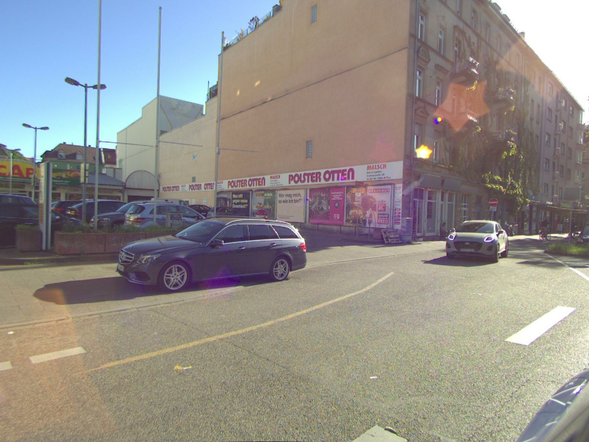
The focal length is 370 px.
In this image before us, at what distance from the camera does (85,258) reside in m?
9.74

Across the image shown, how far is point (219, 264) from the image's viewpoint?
8053 mm

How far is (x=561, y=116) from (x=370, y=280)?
51.2 m

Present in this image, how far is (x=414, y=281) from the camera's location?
9.16m

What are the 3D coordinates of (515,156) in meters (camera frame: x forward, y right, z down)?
(35.20, 20.22, -5.74)

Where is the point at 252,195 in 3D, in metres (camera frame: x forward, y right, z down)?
(34.62, -4.07, -2.38)

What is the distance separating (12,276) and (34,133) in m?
21.8

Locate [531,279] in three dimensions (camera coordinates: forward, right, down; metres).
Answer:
(9.79, 6.00, 1.44)

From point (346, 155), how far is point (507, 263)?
1378 cm

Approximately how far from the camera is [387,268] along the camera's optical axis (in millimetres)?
11533

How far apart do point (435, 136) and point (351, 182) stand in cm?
593

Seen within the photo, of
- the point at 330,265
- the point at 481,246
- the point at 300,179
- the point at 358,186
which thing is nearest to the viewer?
the point at 330,265

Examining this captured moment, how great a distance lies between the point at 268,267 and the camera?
8984mm

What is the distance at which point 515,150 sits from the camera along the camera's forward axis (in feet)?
116

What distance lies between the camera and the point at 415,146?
22441mm

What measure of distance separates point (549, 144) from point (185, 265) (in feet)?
158

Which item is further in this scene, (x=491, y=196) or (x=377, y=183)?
(x=491, y=196)

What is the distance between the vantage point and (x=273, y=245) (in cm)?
903

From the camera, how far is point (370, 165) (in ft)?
77.7

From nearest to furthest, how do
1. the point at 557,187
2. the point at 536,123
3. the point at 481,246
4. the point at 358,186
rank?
the point at 481,246 → the point at 358,186 → the point at 536,123 → the point at 557,187

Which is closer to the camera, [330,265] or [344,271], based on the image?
[344,271]

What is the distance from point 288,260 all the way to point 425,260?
6.50 metres

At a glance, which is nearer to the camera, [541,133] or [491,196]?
[491,196]
